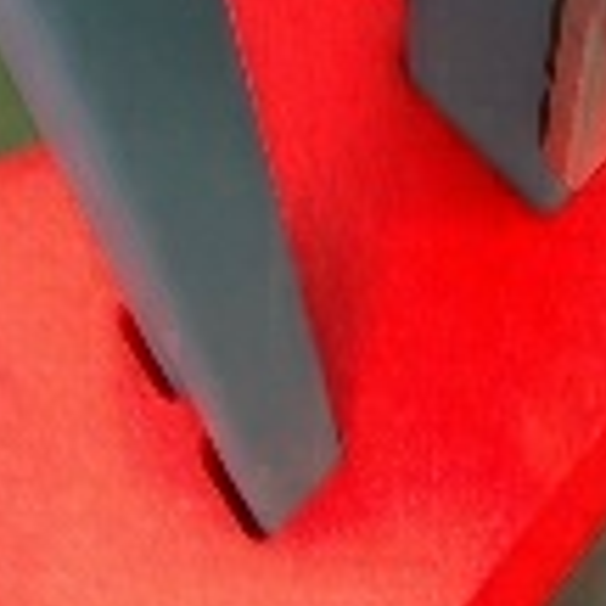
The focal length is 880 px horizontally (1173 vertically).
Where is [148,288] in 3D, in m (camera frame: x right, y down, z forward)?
(-0.016, -0.001, 0.096)

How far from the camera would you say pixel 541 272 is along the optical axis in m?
0.148

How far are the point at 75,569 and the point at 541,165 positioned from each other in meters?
0.088

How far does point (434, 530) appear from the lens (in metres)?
0.134

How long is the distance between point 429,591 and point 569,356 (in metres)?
0.037

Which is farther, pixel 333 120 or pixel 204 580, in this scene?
pixel 333 120

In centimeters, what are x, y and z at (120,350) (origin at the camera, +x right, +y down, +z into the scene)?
(-3.0, 0.6, 15.7)

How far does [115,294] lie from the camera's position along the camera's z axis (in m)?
0.162

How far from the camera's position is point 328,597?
134 millimetres

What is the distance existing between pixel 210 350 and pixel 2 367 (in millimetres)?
71

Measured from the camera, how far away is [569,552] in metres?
0.163

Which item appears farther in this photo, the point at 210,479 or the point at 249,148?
the point at 210,479

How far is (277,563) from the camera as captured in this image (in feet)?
0.450

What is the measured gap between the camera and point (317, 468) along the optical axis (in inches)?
5.23

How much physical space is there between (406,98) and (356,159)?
0.047 ft

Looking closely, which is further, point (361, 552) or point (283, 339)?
point (361, 552)

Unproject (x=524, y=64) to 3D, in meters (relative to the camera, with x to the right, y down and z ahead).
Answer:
(0.036, -0.029, 0.138)

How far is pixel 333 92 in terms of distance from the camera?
172 millimetres

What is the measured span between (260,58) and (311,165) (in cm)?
2.4

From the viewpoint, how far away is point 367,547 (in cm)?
13.6

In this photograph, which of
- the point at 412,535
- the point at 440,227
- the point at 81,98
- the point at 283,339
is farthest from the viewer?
the point at 440,227

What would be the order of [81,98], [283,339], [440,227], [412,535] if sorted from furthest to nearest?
[440,227] > [412,535] > [283,339] > [81,98]
